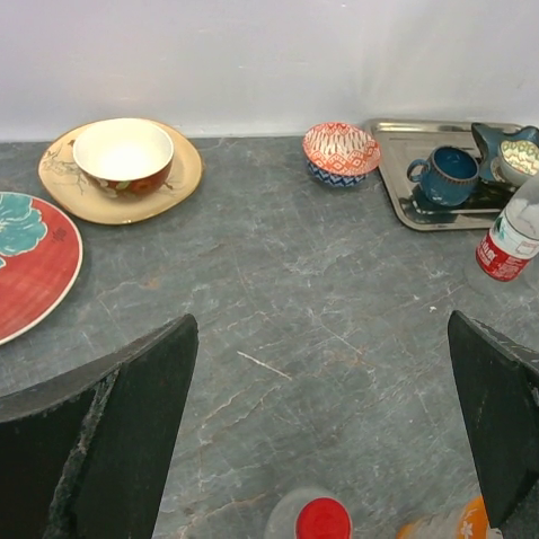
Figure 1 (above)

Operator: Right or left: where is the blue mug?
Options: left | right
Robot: right
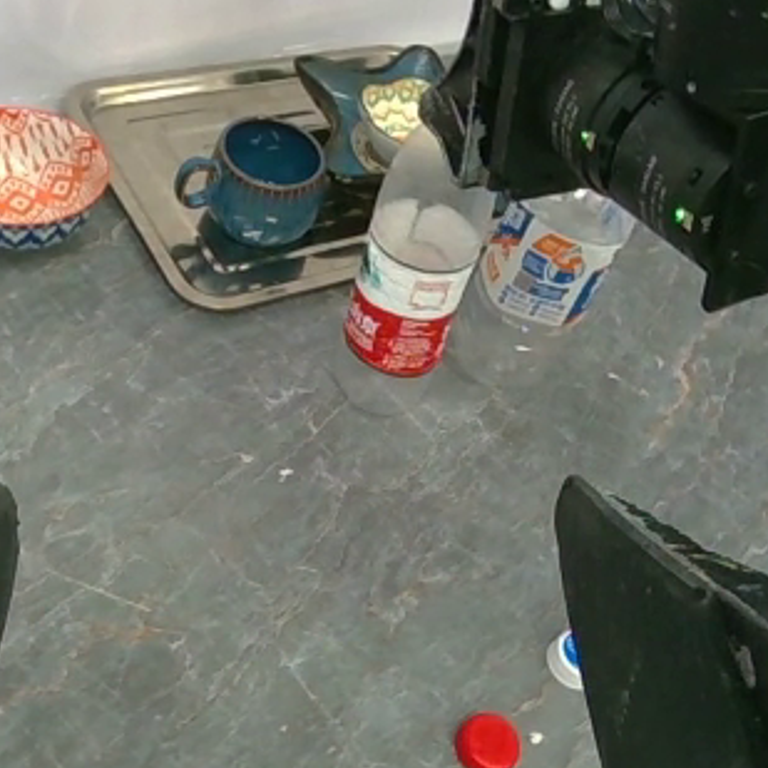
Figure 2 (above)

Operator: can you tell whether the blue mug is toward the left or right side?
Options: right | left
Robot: left
